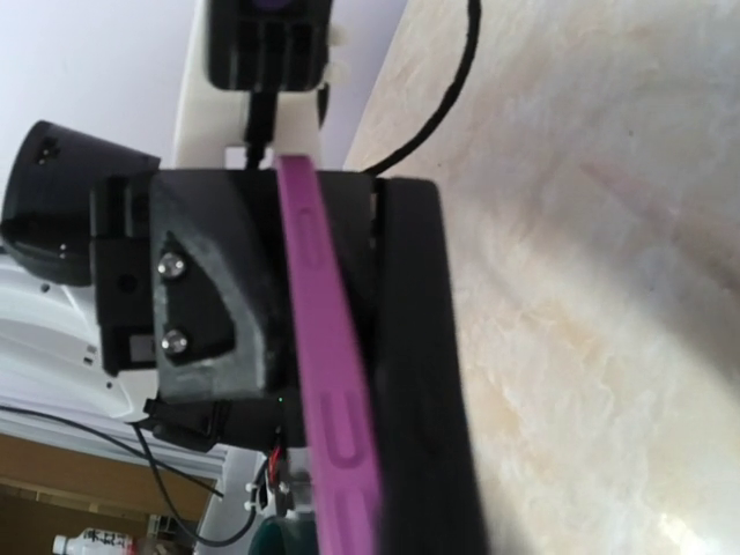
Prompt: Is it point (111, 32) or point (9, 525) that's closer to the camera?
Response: point (111, 32)

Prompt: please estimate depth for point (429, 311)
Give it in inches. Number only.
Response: 3.2

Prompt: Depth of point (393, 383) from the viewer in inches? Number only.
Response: 2.7

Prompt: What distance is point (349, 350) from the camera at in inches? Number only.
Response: 2.9

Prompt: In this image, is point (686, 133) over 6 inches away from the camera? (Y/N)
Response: Y.

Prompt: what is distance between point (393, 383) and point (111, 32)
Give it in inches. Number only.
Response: 25.5

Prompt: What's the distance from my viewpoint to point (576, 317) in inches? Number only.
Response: 9.1

